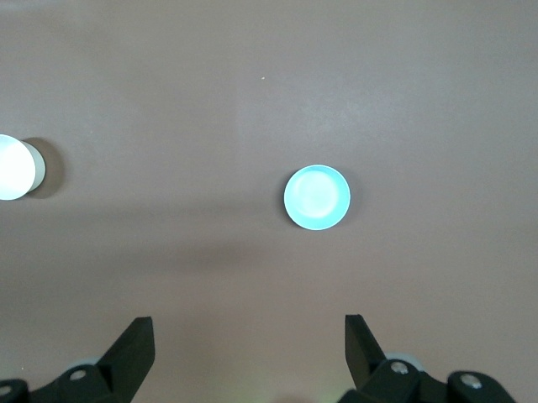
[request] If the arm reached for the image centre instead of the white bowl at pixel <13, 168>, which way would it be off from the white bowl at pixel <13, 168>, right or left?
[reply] right
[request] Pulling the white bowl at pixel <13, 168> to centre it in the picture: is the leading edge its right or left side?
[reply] right
